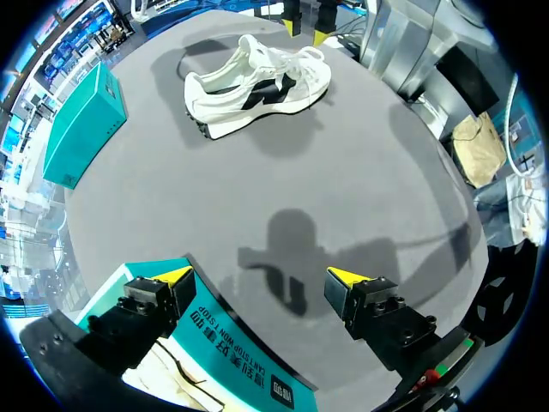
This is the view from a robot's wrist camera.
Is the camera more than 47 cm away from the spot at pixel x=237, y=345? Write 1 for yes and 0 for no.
0
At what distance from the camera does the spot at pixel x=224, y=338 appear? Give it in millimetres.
184
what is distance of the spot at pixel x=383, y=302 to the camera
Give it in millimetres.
60
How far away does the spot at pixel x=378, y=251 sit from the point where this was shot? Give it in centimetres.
26.0
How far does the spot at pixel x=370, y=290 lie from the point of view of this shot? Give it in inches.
2.5
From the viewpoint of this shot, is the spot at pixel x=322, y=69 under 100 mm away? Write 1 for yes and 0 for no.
0
